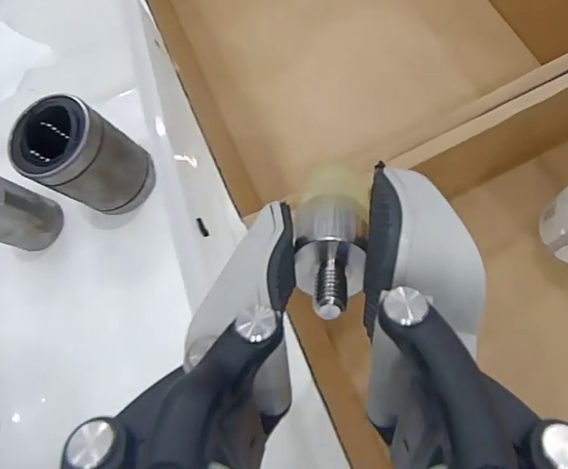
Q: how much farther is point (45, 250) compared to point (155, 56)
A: About 9.2 cm
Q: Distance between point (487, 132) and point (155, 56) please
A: About 16.8 cm
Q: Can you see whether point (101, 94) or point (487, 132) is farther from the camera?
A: Point (101, 94)
